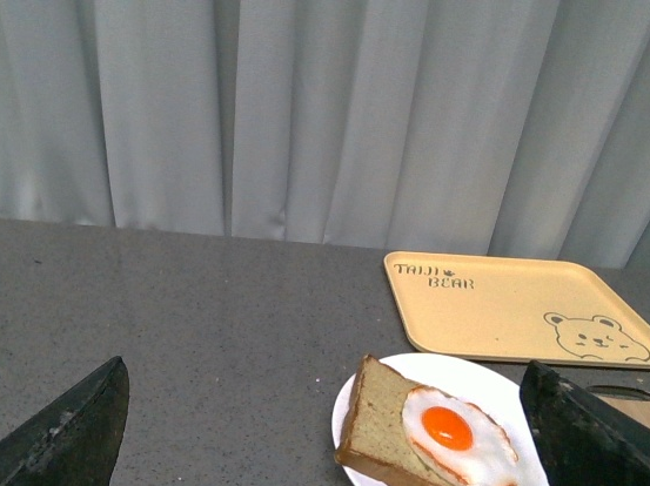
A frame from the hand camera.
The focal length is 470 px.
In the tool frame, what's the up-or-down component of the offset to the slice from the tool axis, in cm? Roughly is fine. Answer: 22 cm down.
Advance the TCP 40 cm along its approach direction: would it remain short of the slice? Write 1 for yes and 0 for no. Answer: 0
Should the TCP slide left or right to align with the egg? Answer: Right.
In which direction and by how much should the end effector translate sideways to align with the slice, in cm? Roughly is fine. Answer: 6 cm right.
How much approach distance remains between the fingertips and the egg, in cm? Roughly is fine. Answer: 18 cm.
